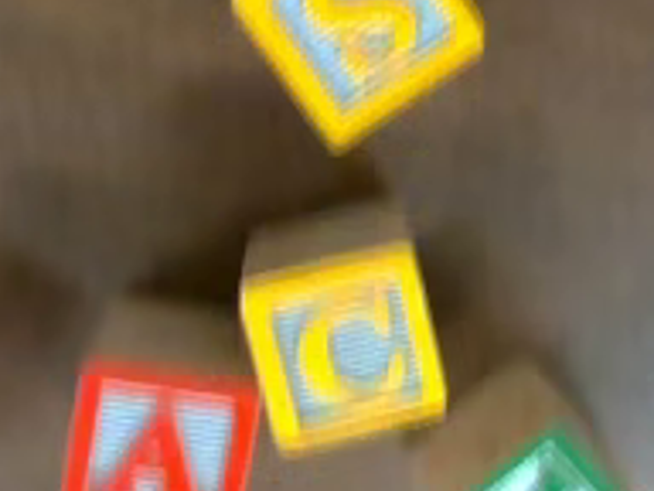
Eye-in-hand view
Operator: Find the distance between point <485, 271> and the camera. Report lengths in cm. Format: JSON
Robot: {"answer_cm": 21.7}
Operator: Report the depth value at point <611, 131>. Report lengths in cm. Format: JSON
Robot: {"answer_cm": 20.8}
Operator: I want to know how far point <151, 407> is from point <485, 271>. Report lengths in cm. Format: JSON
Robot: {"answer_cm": 6.9}
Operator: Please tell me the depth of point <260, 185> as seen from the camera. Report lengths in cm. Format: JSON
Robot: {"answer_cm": 21.1}
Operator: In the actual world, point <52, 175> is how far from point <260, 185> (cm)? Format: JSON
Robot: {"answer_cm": 3.8}
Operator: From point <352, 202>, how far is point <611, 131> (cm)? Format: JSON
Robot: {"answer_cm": 5.2}
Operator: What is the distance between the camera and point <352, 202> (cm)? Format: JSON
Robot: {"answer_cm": 21.2}
